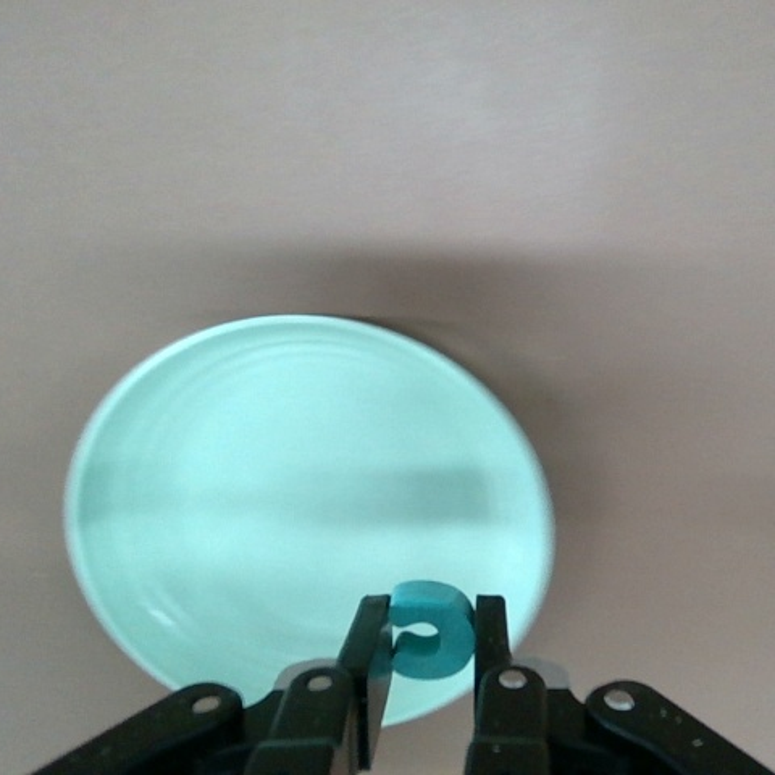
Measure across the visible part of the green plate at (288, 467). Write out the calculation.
True size ≈ 19.1 cm
Edge pixels: (70, 552), (528, 445)
Size in the image = √((528 − 70)² + (552 − 445)²) = 470 px
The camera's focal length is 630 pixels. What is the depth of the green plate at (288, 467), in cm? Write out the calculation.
Depth = focal length × true size / size in the image = 630 × 19.1 / 470 = 25.6 cm
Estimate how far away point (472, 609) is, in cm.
15.5
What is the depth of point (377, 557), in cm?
28.4
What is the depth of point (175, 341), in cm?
25.7
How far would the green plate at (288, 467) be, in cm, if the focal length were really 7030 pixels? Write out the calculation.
Depth = focal length × true size / size in the image = 7030 × 19.1 / 470 = 285.7 cm
